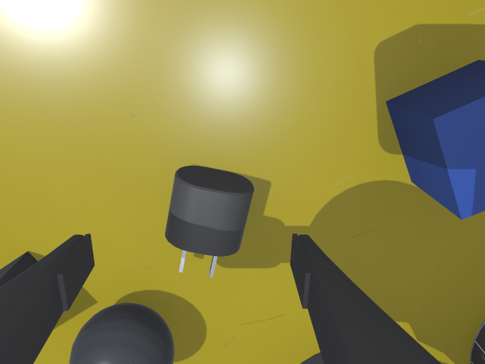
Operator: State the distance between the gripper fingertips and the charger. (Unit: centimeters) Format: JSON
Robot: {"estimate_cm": 2.3}
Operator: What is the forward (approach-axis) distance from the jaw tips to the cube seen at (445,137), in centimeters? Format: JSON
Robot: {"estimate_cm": 0.9}
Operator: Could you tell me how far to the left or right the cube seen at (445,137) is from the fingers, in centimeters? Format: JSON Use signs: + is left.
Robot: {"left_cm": -7.9}
